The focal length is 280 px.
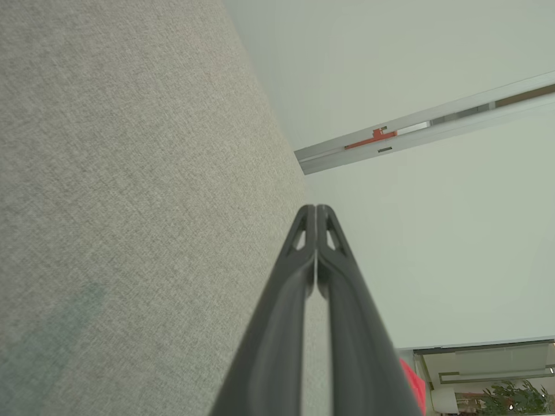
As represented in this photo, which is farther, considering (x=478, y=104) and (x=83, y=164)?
(x=478, y=104)

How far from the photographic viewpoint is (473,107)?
0.588m

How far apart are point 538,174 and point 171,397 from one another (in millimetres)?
858

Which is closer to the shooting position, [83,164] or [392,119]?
[83,164]

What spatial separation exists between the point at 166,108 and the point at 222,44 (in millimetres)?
149

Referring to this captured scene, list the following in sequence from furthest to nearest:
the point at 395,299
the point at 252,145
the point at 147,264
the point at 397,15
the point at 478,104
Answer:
the point at 395,299, the point at 478,104, the point at 397,15, the point at 252,145, the point at 147,264

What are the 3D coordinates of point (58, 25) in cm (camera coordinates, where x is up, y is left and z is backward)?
(9.9, 11.8, -15.5)

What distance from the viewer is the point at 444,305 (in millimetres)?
948

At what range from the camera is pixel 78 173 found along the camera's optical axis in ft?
0.497

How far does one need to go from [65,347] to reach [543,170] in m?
0.898

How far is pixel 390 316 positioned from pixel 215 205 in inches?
40.69

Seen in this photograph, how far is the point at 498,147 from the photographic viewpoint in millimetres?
613

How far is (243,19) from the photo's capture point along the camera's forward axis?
0.612 meters

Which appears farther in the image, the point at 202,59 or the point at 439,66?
the point at 439,66

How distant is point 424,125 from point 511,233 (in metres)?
0.420

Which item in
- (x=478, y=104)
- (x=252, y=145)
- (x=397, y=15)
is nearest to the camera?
(x=252, y=145)

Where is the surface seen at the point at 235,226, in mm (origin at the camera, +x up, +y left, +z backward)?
(-15, 36, -250)

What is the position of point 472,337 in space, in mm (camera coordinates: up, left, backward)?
(-486, -723, -981)

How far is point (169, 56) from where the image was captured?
226mm

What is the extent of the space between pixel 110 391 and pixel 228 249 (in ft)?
0.377

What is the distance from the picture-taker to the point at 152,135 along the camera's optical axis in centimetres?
19.5

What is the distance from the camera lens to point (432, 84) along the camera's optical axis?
587 mm

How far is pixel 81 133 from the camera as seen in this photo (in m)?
0.156
